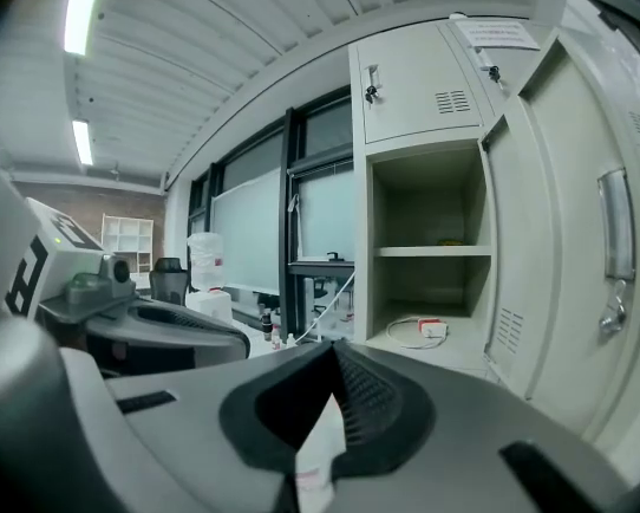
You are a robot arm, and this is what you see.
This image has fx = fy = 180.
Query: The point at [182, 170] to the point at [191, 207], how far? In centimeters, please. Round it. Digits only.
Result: 70
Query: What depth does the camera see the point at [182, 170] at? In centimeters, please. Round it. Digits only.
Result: 264
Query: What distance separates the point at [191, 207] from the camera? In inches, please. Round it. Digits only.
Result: 118
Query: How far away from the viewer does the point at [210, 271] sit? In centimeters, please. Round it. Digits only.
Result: 128
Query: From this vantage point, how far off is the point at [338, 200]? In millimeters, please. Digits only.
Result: 1287
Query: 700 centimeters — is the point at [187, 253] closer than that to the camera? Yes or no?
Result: yes
